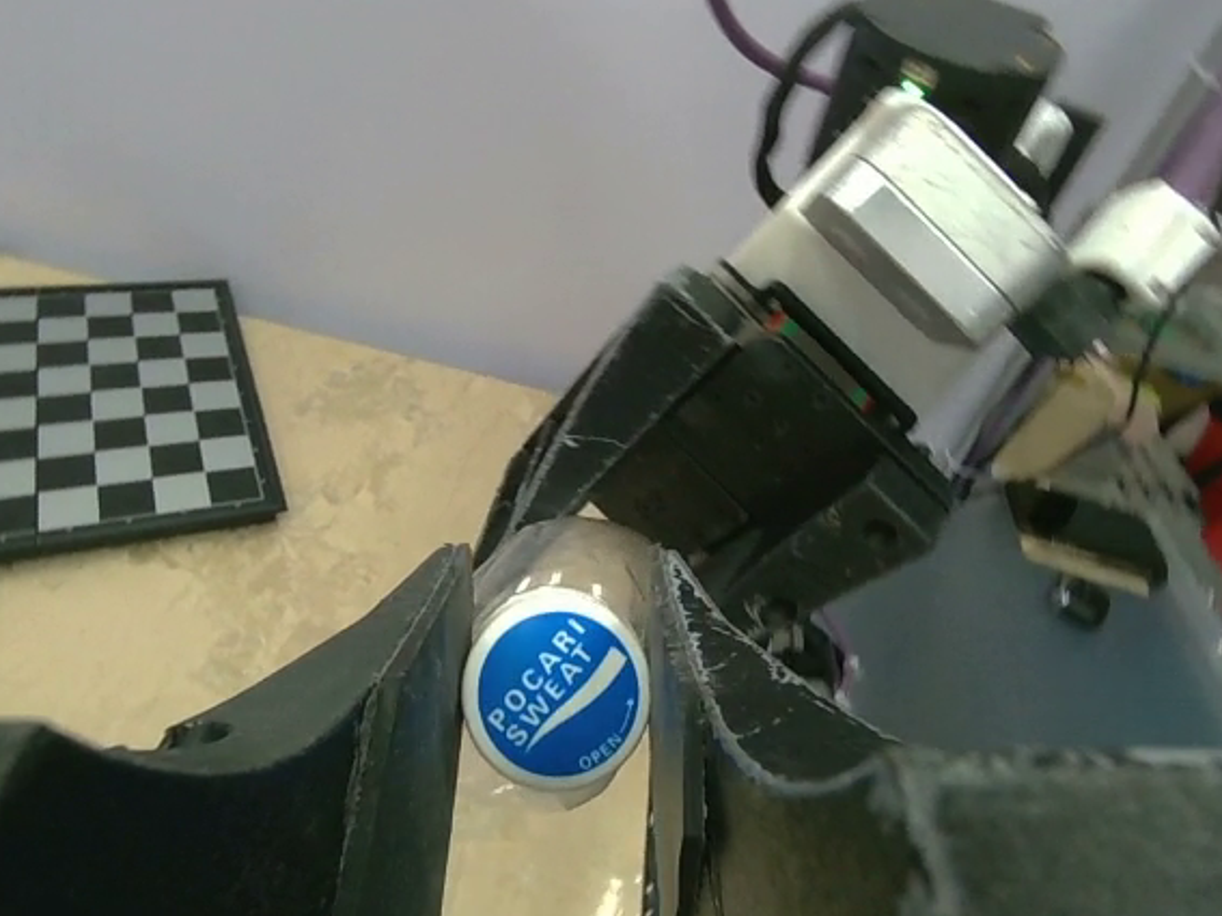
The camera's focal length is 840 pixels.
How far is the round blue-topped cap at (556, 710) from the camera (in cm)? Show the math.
Physical size ≈ 3.1 cm
Opposite edges: (556, 587), (556, 789)
Size in pixels = 789 − 587 = 202 px
Depth = focal length × physical size ÷ size in pixels = 840 × 3.1 ÷ 202 = 12.9 cm
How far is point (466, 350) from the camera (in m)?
0.836
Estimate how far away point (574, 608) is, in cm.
12.9
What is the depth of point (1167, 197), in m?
0.156
